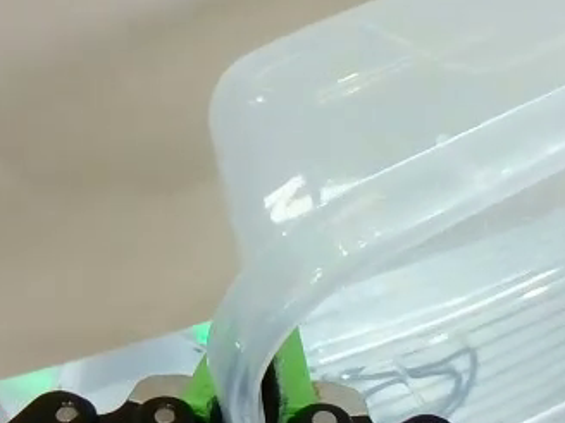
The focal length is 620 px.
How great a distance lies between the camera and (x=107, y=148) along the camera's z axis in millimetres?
306

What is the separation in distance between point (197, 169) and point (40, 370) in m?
0.159

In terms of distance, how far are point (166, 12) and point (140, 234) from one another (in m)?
0.120

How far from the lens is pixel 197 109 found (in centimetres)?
31.3

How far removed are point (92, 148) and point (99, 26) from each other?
0.062 metres

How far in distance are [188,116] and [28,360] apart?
0.174m

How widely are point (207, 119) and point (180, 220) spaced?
5.9cm

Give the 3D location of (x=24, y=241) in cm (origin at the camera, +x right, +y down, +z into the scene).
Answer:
(-13.6, 1.7, 31.2)

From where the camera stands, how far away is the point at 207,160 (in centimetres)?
32.7

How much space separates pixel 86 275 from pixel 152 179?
0.067 metres

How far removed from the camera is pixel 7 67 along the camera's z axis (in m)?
0.272

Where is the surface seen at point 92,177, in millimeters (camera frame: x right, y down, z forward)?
(-97, -17, 310)

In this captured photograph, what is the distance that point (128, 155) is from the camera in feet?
1.023

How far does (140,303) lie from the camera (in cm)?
35.1

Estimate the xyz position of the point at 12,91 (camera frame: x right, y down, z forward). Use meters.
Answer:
(-0.129, -0.058, 0.278)

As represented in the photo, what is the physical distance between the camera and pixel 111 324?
1.149ft

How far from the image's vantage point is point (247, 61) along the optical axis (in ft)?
1.019

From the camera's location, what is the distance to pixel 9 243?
30.9 centimetres
